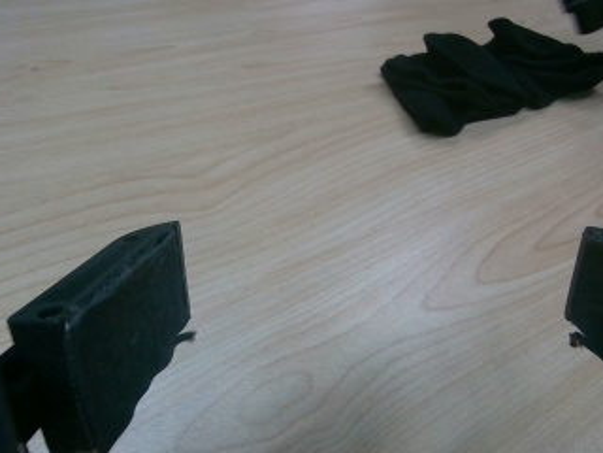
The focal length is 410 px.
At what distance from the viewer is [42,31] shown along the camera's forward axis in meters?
0.336

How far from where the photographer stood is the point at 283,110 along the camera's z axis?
26.2 cm

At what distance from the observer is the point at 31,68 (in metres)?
0.291

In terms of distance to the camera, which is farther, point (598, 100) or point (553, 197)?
point (598, 100)

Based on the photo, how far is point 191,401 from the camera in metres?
0.134

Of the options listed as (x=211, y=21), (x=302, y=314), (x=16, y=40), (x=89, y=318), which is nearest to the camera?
(x=89, y=318)

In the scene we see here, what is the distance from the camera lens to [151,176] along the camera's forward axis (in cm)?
21.3

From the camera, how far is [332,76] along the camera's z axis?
0.298 metres

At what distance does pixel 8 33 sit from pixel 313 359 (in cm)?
35.2

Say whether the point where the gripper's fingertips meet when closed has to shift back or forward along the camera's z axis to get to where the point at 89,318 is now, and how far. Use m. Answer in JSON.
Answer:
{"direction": "back", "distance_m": 0.049}

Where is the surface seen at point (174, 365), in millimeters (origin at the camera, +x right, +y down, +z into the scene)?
(-43, 47, 142)

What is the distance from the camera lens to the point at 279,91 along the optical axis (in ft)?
0.914

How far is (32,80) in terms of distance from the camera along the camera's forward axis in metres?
0.280

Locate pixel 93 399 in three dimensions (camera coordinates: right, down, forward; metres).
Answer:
(-0.031, 0.026, 0.064)

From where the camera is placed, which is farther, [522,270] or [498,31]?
[498,31]

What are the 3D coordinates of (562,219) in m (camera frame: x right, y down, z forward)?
(0.132, -0.003, 0.195)

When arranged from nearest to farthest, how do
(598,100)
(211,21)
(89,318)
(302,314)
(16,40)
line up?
(89,318)
(302,314)
(598,100)
(16,40)
(211,21)

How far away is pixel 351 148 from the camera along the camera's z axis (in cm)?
23.4

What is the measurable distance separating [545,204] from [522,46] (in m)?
0.140

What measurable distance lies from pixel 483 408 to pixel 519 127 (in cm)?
19.6

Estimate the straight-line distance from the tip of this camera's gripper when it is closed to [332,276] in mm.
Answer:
59

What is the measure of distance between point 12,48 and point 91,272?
0.324 metres

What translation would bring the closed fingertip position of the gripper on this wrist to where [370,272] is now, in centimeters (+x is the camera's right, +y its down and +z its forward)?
(0.9, 1.2, 5.9)

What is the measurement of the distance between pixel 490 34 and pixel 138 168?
0.341 meters

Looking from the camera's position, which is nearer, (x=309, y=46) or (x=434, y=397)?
(x=434, y=397)

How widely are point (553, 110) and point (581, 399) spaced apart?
216 mm

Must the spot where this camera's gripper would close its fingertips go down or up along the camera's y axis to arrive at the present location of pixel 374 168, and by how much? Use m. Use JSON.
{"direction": "up", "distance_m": 0.039}
